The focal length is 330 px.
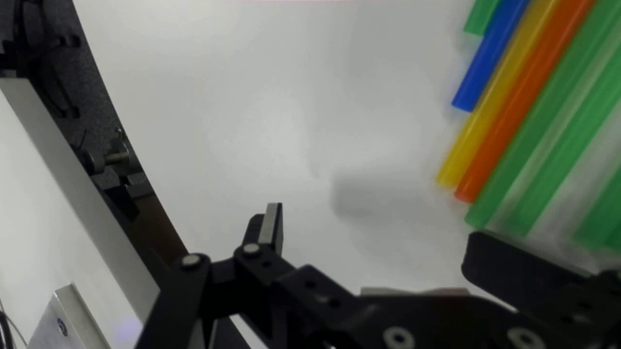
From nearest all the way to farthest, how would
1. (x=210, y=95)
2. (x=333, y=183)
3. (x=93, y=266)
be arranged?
(x=333, y=183) → (x=210, y=95) → (x=93, y=266)

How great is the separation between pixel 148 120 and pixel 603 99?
0.786 feet

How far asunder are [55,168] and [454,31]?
30.8 centimetres

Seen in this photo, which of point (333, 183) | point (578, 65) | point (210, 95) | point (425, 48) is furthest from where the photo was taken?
point (210, 95)

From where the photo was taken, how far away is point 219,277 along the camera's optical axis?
4.31 inches

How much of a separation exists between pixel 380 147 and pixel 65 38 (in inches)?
75.63

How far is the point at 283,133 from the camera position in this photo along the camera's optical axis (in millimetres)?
173

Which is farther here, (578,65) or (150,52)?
(150,52)

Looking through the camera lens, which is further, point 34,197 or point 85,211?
point 34,197

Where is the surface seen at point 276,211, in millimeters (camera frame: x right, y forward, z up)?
(-13, 147, -17)

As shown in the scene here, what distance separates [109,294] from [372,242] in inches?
8.74

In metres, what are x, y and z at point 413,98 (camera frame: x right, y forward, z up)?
(0.044, 0.135, 0.031)

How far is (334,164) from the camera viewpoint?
0.529ft

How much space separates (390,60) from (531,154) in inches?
2.47

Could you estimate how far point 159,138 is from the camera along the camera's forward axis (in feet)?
0.753

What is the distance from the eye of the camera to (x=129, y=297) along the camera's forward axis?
252mm

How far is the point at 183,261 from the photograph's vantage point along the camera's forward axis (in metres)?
0.106

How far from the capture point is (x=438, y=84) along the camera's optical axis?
0.129 metres

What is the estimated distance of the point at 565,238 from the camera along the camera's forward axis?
11.9cm

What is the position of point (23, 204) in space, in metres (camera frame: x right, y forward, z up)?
(-0.269, 0.317, -0.029)

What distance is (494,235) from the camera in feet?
0.413

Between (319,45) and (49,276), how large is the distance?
0.346 metres

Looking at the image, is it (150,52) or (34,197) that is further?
(34,197)
